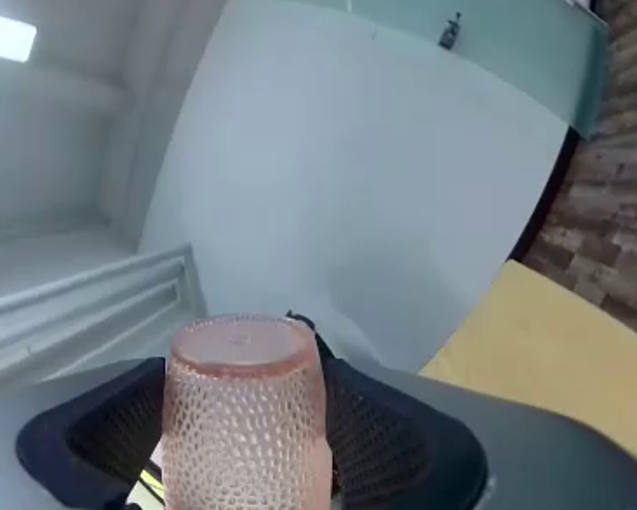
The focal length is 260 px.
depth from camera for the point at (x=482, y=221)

147.9cm

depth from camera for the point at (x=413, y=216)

154.0cm

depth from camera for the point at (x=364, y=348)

177.6cm

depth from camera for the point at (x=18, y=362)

71.3cm

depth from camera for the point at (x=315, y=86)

144.7cm

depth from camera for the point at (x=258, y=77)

148.4cm

